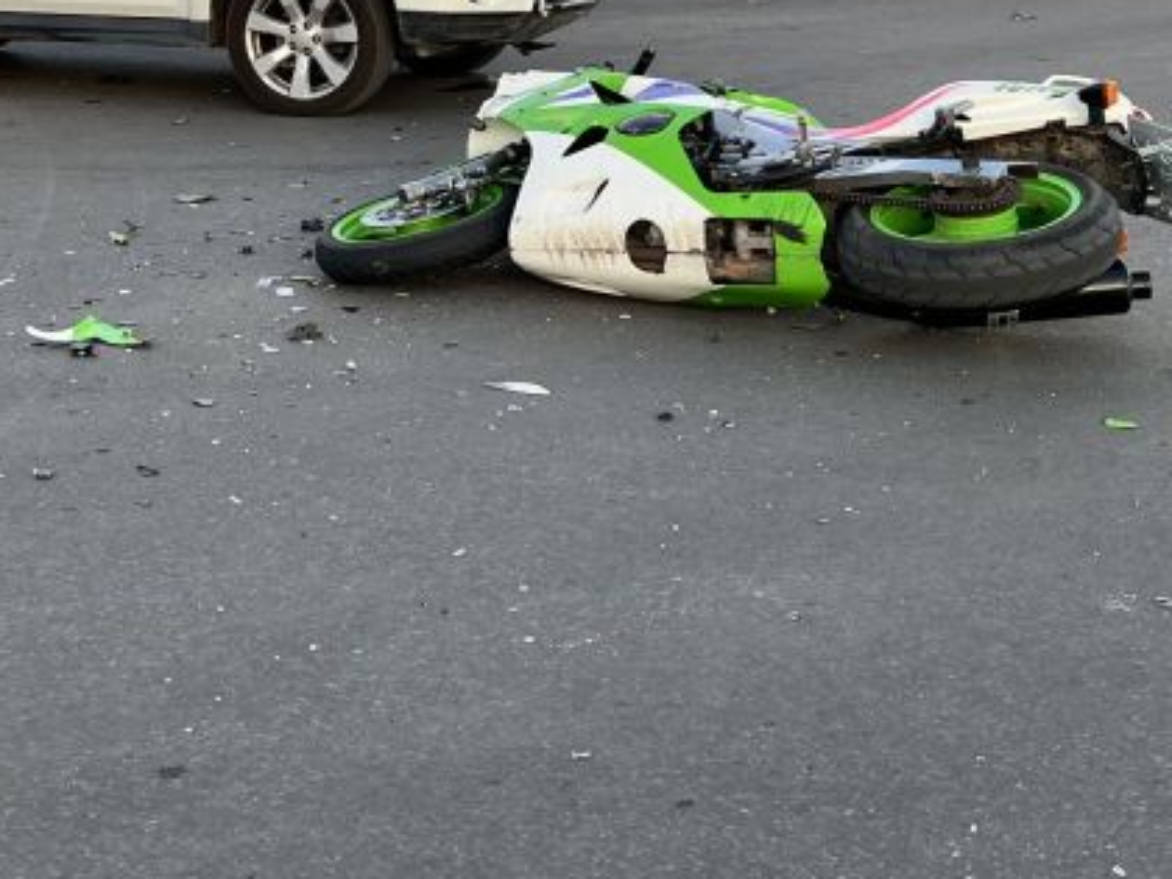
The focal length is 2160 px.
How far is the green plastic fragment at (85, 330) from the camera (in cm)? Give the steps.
Opposite edges: (24, 333), (142, 336)
True size ≈ 34.1 cm
Size in the image = √((142 - 24)² + (336 - 333)²) = 118 px
Depth = focal length · true size / size in the image = 2160 · 34.1 / 118 = 624.2 cm
